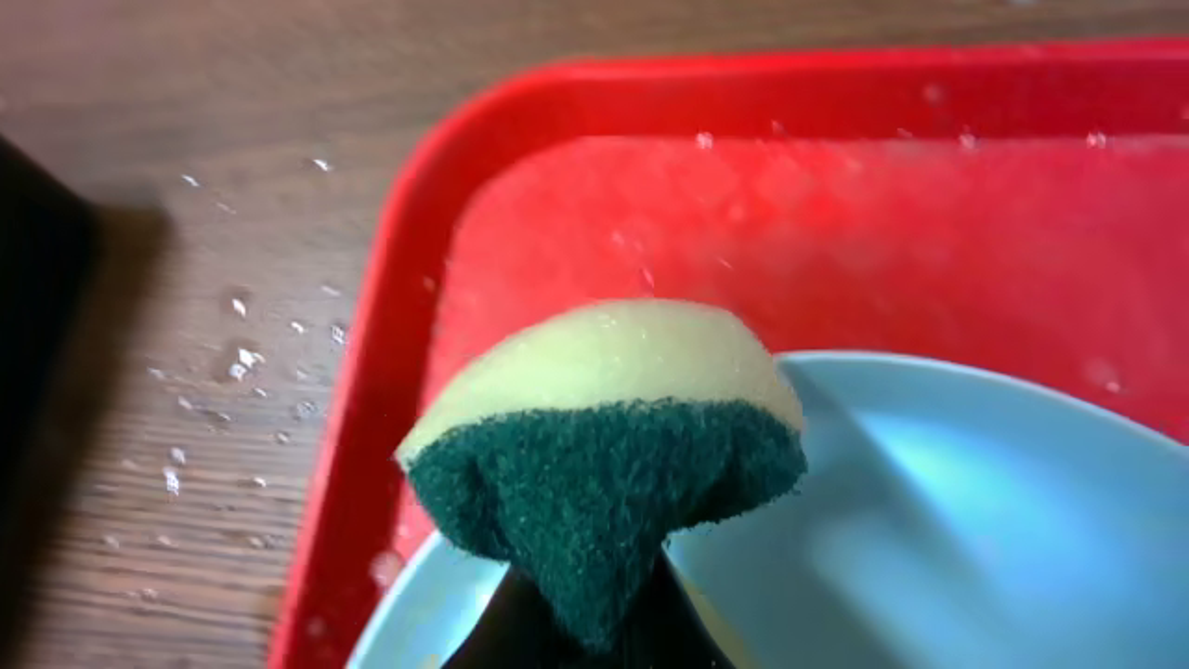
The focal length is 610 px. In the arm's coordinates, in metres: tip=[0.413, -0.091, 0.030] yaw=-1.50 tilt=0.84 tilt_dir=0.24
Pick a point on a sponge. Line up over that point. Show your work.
Sponge: pixel (608, 435)
Spot straight below the gripper: (589, 549)
Gap right in the image ~ 0.009 m
Gap up in the image ~ 0.010 m
Image right, in the arm's axes = (cos(yaw), sin(yaw)) = (cos(-1.50), sin(-1.50)) = (0.071, -0.997)
Image up, in the arm's axes = (-sin(yaw), cos(yaw)) = (0.997, 0.071)
Move = gap right * image right + gap up * image up = 0.009 * (0.071, -0.997) + 0.010 * (0.997, 0.071) = (0.011, -0.008) m
Goal = tip + move = (0.413, -0.091) + (0.011, -0.008) = (0.424, -0.099) m
Length of the move = sqrt(0.011**2 + (-0.008)**2) = 0.014 m
Lined up before the move (within 0.02 m)? 0.014 < 0.02, so yes
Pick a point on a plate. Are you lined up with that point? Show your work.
Plate: pixel (972, 545)
Spot straight below the gripper: (589, 549)
Gap right in the image ~ 0.068 m
Gap up in the image ~ 0.001 m
Image right, in the arm's axes = (cos(yaw), sin(yaw)) = (cos(-1.50), sin(-1.50)) = (0.071, -0.997)
Image up, in the arm's axes = (-sin(yaw), cos(yaw)) = (0.997, 0.071)
Move = gap right * image right + gap up * image up = 0.068 * (0.071, -0.997) + 0.001 * (0.997, 0.071) = (0.006, -0.068) m
Goal = tip + move = (0.413, -0.091) + (0.006, -0.068) = (0.419, -0.159) m
Length of the move = sqrt(0.006**2 + (-0.068)**2) = 0.068 m
Lined up (within 0.02 m)? 0.068 >= 0.02, so no
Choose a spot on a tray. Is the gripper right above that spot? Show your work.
Tray: pixel (918, 201)
Spot straight below the gripper: (589, 549)
Gap right in the image ~ 0.072 m
Gap up in the image ~ 0.079 m
Image right, in the arm's axes = (cos(yaw), sin(yaw)) = (cos(-1.50), sin(-1.50)) = (0.071, -0.997)
Image up, in the arm's axes = (-sin(yaw), cos(yaw)) = (0.997, 0.071)
Move = gap right * image right + gap up * image up = 0.072 * (0.071, -0.997) + 0.079 * (0.997, 0.071) = (0.084, -0.066) m
Goal = tip + move = (0.413, -0.091) + (0.084, -0.066) = (0.497, -0.157) m
Length of the move = sqrt(0.084**2 + (-0.066)**2) = 0.107 m
Lined up (within 0.02 m)? 0.107 >= 0.02, so no
